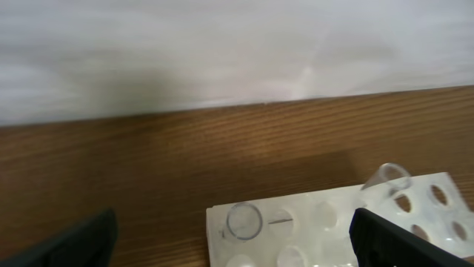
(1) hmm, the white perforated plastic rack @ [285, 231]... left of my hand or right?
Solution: right
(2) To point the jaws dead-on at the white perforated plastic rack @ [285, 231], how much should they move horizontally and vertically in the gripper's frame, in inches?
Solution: 1.2 in to the right; 1.7 in down
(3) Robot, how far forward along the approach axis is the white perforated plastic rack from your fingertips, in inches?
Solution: roughly 1.4 in
